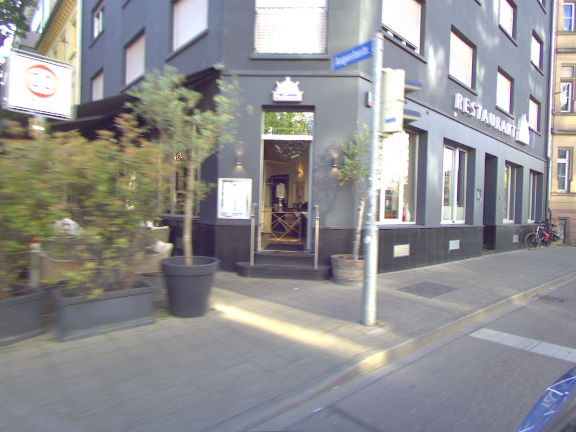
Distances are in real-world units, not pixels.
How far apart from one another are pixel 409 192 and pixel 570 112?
561 inches

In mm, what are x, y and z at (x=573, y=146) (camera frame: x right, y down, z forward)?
(14168, -3325, 18375)

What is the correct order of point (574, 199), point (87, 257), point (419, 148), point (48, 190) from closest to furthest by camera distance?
point (87, 257) → point (48, 190) → point (419, 148) → point (574, 199)

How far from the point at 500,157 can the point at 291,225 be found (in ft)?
25.6

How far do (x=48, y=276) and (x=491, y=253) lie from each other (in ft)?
42.1

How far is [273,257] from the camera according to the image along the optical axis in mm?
7121

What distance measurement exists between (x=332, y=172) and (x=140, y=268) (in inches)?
157

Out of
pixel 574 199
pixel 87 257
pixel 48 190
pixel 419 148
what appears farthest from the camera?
pixel 574 199

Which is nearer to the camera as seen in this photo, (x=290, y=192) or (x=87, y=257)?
(x=87, y=257)

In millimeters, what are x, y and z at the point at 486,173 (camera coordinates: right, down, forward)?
(7173, -1489, 13295)

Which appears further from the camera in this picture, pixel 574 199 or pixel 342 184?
pixel 574 199

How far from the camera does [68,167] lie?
3193 millimetres

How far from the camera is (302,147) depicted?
945 centimetres

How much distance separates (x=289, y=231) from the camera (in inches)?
492

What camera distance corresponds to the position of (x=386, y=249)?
25.9 ft

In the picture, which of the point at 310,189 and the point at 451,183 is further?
the point at 451,183

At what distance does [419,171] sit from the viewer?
9405 millimetres

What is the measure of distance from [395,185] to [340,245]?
3.68m

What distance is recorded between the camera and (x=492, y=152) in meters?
12.7

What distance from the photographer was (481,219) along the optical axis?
11898mm

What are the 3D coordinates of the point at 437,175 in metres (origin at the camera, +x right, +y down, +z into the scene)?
(3.95, -1.02, 9.62)

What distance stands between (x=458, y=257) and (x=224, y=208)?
7329mm

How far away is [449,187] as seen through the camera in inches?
442
